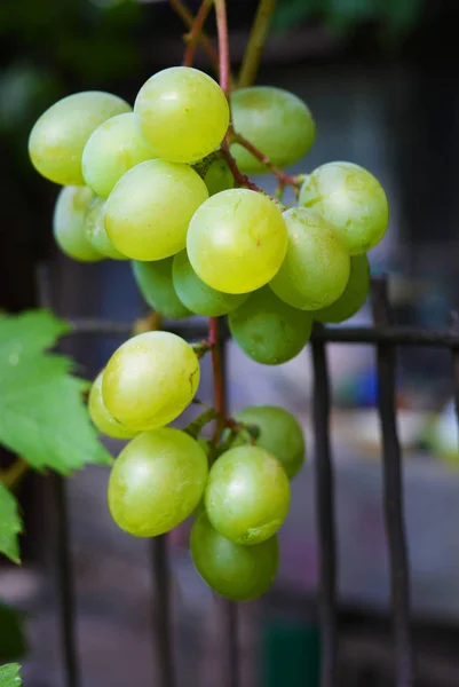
Input: Now find how far the bunch of green grapes at pixel column 207, row 273 is from the green grape at pixel column 157, row 482. I need it in centimeters. Reply in plain English.
Output: I'd say 4.7 cm.
Input: Now find how far the spot at pixel column 127, row 132 is from the spot at pixel column 54, row 168. I need it in centimeters. Reply in plain English.
Output: I'd say 2.8 cm.
Input: Now find how far the spot at pixel column 155, row 402 is from the spot at pixel column 325, row 213. I need it in centimeters. Reply in plain English.
Output: I'd say 5.7 cm.
